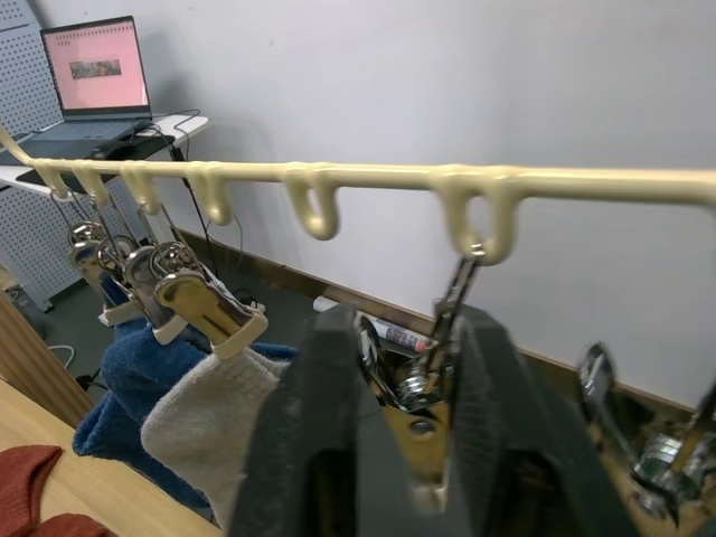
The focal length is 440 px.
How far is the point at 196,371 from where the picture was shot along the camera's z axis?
0.535 ft

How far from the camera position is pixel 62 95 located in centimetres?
123.1

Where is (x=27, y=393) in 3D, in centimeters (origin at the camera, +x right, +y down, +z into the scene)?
(-34.1, 13.0, 44.0)

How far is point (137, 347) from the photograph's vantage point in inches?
7.14

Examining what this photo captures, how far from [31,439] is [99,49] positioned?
108.2 centimetres

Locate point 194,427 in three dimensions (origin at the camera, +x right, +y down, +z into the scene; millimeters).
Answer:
(-65, 63, 170)

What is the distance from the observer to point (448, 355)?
8.7cm

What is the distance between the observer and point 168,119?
1.15 meters

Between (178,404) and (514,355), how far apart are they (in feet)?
0.44

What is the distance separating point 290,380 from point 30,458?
1.335 feet

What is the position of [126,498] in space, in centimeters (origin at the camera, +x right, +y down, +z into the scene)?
(-17.3, 17.2, 31.9)

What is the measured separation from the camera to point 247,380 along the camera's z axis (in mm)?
172

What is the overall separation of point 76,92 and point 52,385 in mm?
1075

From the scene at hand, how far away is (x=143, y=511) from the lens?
31.1 cm

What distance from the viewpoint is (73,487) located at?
1.077 feet

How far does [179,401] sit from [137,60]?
1.16m

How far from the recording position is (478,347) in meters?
0.08
